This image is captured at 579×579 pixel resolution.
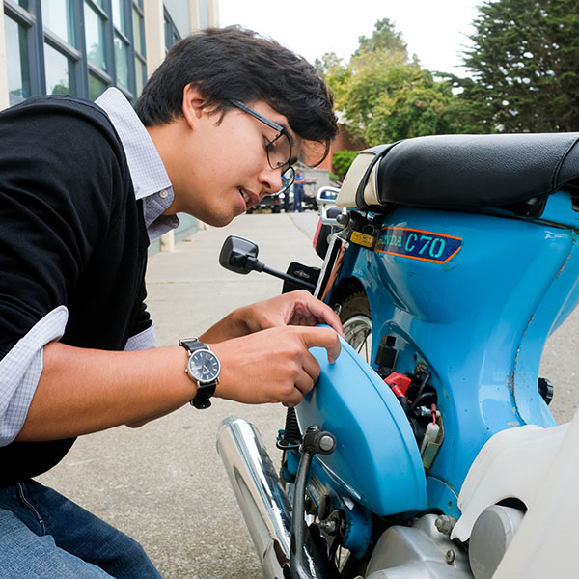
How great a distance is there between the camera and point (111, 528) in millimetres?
1484

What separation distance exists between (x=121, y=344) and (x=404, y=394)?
0.63 m

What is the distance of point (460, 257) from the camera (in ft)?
4.38

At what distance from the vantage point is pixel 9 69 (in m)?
4.52

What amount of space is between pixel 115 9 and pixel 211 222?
767cm

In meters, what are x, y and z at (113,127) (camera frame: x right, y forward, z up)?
(-0.32, 1.17, 0.29)

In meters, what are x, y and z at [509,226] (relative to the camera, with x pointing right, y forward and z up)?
(0.44, 1.30, 0.13)

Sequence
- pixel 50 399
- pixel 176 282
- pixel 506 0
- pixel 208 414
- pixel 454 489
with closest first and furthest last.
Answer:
pixel 50 399, pixel 454 489, pixel 208 414, pixel 176 282, pixel 506 0

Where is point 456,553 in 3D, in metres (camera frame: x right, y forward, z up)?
(0.29, 1.11, -0.46)

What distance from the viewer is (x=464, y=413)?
1305 mm

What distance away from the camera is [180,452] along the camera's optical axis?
270 cm

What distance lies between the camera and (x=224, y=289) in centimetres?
609

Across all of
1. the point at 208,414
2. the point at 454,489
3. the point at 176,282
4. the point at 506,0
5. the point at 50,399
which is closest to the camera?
the point at 50,399

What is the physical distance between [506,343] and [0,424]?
0.97 metres

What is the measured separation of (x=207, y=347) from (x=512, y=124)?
23.0 meters

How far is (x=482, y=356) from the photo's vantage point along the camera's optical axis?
1343 mm

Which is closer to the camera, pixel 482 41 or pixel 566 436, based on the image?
pixel 566 436

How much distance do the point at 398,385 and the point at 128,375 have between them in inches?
25.7

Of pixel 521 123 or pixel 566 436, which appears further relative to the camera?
pixel 521 123

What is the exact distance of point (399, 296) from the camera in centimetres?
154

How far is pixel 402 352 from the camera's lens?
5.10 ft

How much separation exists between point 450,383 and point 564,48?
22054 millimetres

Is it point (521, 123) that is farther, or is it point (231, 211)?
point (521, 123)
